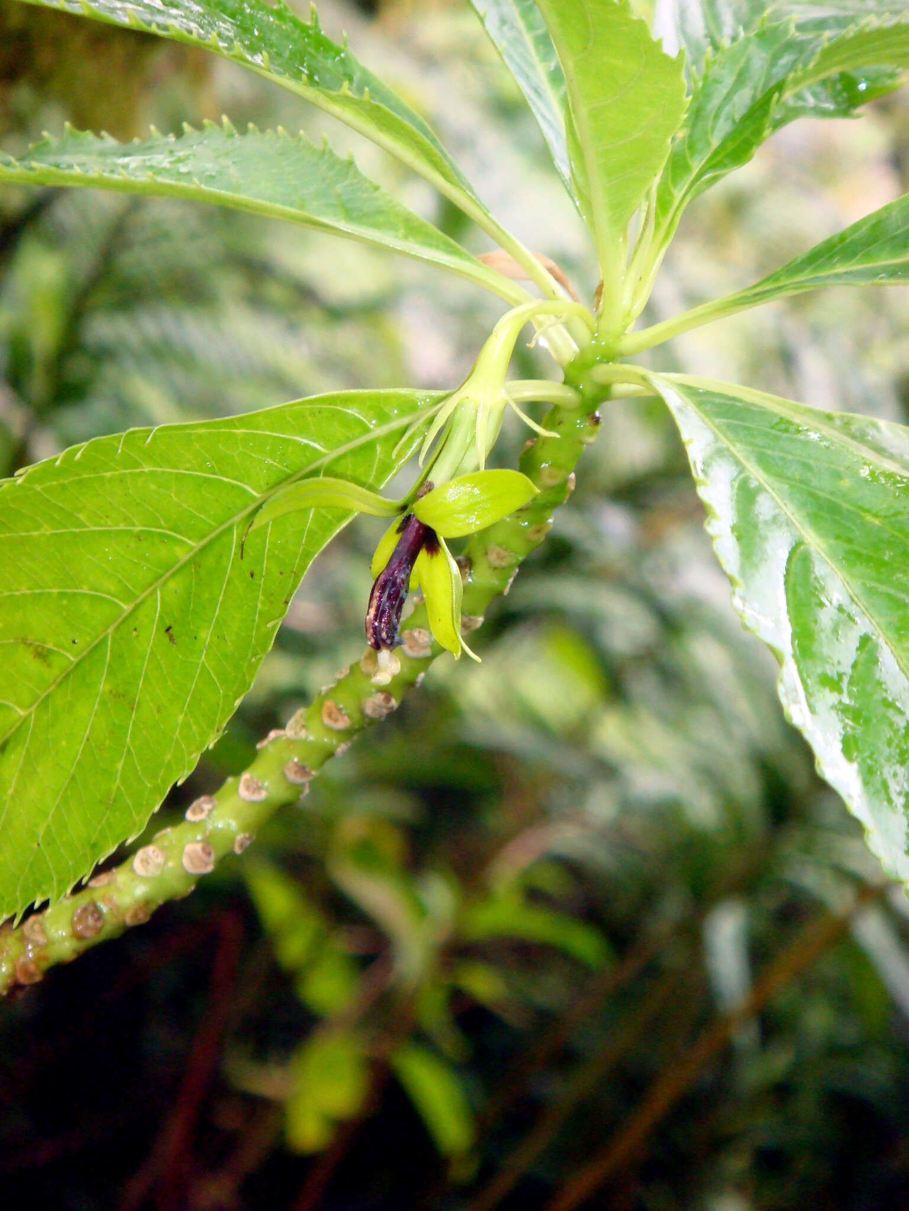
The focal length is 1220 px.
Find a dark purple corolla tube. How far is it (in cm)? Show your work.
Location: (396, 583)
Endpoints: (372, 647), (419, 521)
Apparent size = sqrt((419 - 372)^2 + (647 - 521)^2) = 134 px
Actual size: about 2.6 cm
Distance = focal length * actual size / apparent size = 1220 * 2.6 / 134 = 23.7 cm
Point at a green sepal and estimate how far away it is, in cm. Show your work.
Location: (324, 500)
Endpoints: (260, 509), (393, 500)
Apparent size = sqrt((393 - 260)^2 + (509 - 500)^2) = 133 px
Actual size: about 2.6 cm
Distance = focal length * actual size / apparent size = 1220 * 2.6 / 133 = 23.8 cm
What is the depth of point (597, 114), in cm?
25.4
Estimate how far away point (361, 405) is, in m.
0.27
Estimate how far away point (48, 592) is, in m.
0.26
